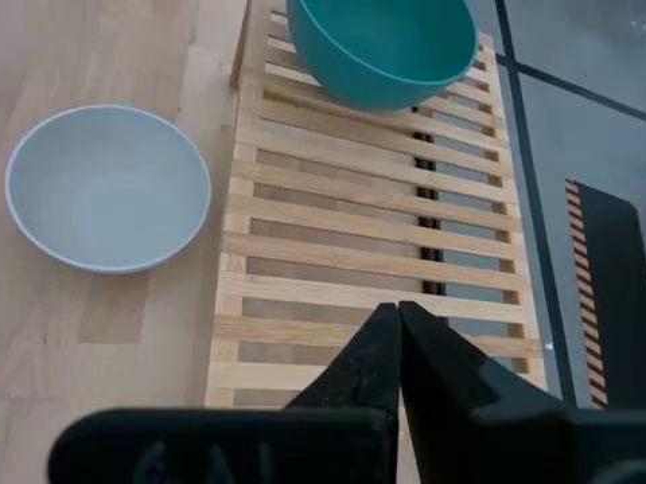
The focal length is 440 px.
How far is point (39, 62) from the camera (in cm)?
43.4
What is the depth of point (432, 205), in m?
0.352
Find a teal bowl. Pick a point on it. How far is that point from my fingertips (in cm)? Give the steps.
Where the fingertips would meet: pixel (394, 319), depth: about 10.9 cm
Teal bowl: pixel (386, 49), depth: about 34.9 cm
Forward = object depth - fingertip depth = 34.9 - 10.9 = 24.0 cm
Right of the fingertips: about 1.7 cm
Down from the fingertips: about -17.7 cm
Straight-line distance = sqrt(forward^2 + right^2 + down^2) = sqrt(24.0^2 + 1.7^2 + (-17.7)^2) = 29.9 cm
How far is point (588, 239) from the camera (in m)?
2.020
